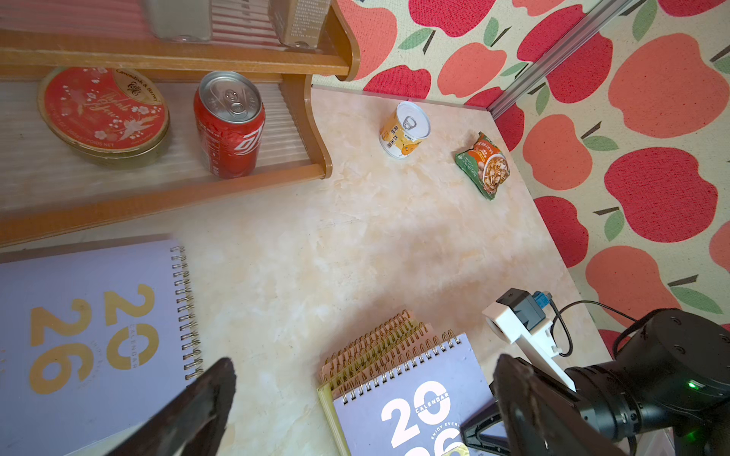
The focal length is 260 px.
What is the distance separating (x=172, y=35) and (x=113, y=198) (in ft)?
0.591

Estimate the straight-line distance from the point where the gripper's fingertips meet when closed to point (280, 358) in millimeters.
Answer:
230

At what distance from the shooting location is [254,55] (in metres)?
0.220

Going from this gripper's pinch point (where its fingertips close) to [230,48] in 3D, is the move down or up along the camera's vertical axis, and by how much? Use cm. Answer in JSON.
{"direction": "up", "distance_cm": 18.9}

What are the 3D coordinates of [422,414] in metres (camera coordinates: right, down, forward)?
(0.060, 0.171, 0.244)

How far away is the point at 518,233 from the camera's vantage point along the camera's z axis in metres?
0.573

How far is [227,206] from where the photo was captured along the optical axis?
0.321 m

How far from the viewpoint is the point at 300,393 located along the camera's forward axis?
28.3 cm

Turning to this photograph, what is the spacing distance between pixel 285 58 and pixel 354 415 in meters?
0.319

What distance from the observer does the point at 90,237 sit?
0.253m

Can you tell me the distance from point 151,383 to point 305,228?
0.691ft

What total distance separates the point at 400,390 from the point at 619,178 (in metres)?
0.672

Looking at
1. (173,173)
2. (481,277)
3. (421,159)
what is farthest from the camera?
(421,159)

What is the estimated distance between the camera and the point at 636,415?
0.721 ft

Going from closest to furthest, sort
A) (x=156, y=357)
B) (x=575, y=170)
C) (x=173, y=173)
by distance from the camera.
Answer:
(x=156, y=357)
(x=173, y=173)
(x=575, y=170)

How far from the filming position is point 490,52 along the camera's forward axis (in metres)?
0.582

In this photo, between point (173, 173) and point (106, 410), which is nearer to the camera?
point (106, 410)

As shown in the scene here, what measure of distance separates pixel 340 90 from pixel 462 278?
16.13 inches

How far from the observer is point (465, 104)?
0.719 m

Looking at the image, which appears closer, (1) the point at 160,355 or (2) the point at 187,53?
(2) the point at 187,53

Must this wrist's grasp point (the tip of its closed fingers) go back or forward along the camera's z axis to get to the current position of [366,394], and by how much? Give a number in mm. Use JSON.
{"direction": "forward", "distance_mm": 149}

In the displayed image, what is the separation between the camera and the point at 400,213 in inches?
17.41

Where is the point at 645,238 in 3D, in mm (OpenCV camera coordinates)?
(608, 31, 543)

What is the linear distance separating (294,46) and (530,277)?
22.77 inches

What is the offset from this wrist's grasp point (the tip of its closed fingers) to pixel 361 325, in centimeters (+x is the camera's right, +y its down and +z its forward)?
(0.1, 7.8, 24.5)

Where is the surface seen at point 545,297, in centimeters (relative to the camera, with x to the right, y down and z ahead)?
(18.4, 6.9, 25.2)

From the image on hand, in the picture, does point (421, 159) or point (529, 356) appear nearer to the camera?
point (529, 356)
